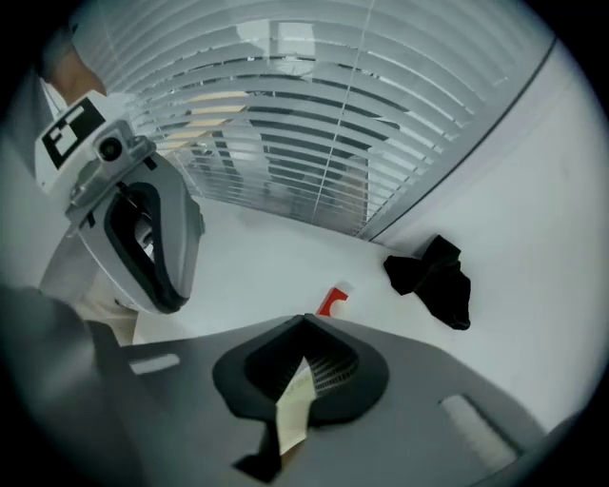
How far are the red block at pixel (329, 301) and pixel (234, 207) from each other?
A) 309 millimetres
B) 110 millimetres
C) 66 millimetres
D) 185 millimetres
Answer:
A
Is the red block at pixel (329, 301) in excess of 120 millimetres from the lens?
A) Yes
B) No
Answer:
A
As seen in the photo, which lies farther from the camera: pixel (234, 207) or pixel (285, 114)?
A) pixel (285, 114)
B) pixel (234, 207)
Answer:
B
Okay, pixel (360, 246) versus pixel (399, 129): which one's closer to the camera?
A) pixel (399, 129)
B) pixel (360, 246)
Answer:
A
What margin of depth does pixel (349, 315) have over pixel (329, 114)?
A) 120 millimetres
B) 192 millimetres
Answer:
A
